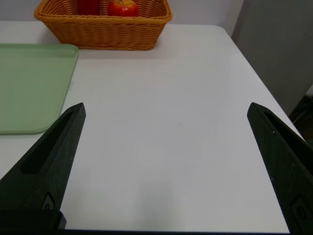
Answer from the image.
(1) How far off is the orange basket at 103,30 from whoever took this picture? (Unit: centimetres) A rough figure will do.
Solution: It's 45 centimetres away.
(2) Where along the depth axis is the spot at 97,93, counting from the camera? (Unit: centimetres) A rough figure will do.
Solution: It's roughly 39 centimetres from the lens.
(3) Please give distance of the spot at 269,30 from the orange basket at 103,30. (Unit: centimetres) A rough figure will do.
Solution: Somewhere around 54 centimetres.
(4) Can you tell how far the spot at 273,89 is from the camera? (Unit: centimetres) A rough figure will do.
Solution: Close to 86 centimetres.
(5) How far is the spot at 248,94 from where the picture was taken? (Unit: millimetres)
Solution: Maybe 426 millimetres.
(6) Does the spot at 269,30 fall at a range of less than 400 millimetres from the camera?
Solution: no
